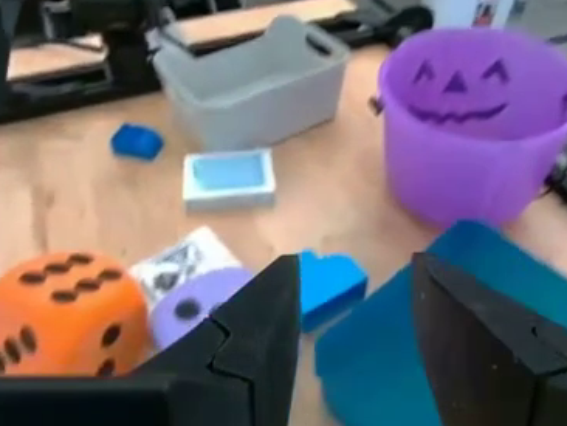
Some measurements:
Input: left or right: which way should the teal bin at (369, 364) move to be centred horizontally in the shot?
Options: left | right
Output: left
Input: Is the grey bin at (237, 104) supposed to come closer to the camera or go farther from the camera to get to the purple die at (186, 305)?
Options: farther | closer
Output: closer
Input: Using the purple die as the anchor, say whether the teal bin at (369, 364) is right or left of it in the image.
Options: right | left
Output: right
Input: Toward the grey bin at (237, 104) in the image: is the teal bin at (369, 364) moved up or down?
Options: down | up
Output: up
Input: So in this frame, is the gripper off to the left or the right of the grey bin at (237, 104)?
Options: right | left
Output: right
